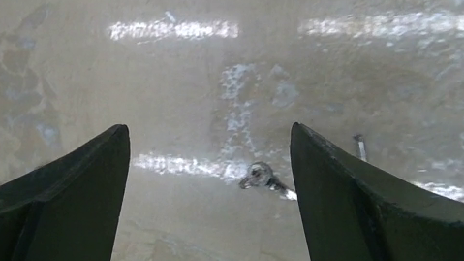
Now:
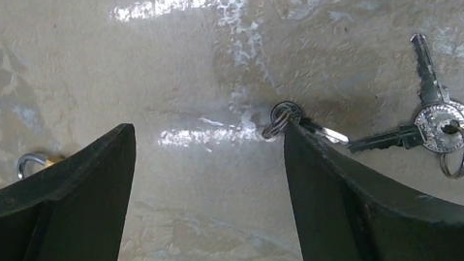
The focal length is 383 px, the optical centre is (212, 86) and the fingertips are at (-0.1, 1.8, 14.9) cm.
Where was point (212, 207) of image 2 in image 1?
[190, 234]
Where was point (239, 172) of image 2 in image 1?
[216, 210]
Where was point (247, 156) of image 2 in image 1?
[225, 198]
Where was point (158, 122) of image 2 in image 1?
[159, 159]
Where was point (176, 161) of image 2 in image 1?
[167, 192]
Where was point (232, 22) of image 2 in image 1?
[230, 98]
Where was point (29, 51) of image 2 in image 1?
[62, 84]
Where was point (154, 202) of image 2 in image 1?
[142, 222]
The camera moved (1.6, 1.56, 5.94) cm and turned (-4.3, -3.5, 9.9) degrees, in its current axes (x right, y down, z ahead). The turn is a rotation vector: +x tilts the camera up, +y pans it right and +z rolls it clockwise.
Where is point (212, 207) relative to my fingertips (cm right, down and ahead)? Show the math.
In image 1: (190, 234)
Lens distortion: small
Without the rotation = (190, 234) rotated by (4.3, 3.5, -9.9) degrees = (236, 202)
Parallax in x = 236 - 212 = 24 px
Pixels from centre = 236 - 212 = 24 px
Depth = (focal length * move right - pixels from centre * move ahead) / parallax = (383 * 1.6 - 24 * 5.94) / 24 = (612.8 - 142.56) / 24 = 470.24 / 24 = 19.6 cm
Right of the camera = (x - centre x) * depth / focal length = (212 - 212) * 19.6 / 383 = 0.0 cm
Down from the camera = (y - centre y) * depth / focal length = (207 - 86) * 19.6 / 383 = 6.2 cm
From the fingertips = (right, down, depth) - fingertips = (0.0, 6.2, 19.6) - (-0.1, 1.8, 14.9) = (0.1, 4.4, 4.7) cm
Would the fingertips close on that exact spot? no
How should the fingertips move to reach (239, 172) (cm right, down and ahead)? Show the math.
In image 1: (216, 210)
Lens distortion: small
Without the rotation = (216, 210) rotated by (4.3, 3.5, -9.9) degrees = (257, 175)
Parallax in x = 257 - 239 = 18 px
Pixels from centre = 257 - 212 = 45 px
Depth = (focal length * move right - pixels from centre * move ahead) / parallax = (383 * 1.6 - 45 * 5.94) / 18 = (612.8 - 267.3) / 18 = 345.5 / 18 = 19.2 cm
Right of the camera = (x - centre x) * depth / focal length = (239 - 212) * 19.2 / 383 = 1.4 cm
Down from the camera = (y - centre y) * depth / focal length = (172 - 86) * 19.2 / 383 = 4.3 cm
From the fingertips = (right, down, depth) - fingertips = (1.4, 4.3, 19.2) - (-0.1, 1.8, 14.9) = (1.5, 2.5, 4.3) cm
Would the fingertips close on that exact spot? no
